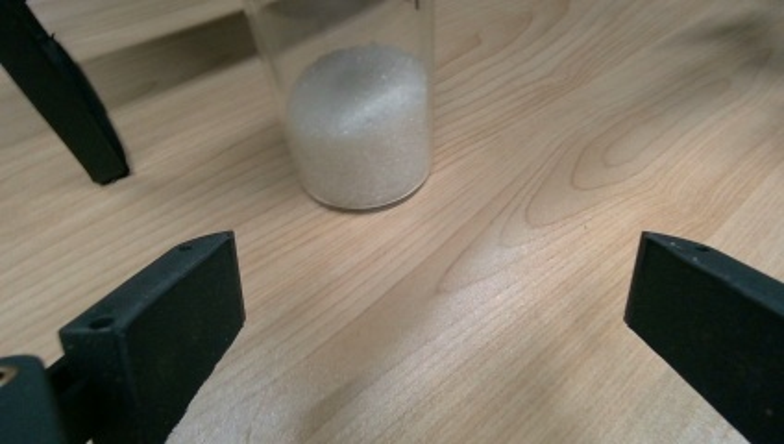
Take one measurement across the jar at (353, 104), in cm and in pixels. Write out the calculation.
True size ≈ 4.0 cm
Edge pixels: (278, 104), (431, 104)
Apparent size = 431 − 278 = 153 px
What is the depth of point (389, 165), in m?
0.109
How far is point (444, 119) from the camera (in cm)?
14.8
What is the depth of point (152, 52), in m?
0.192
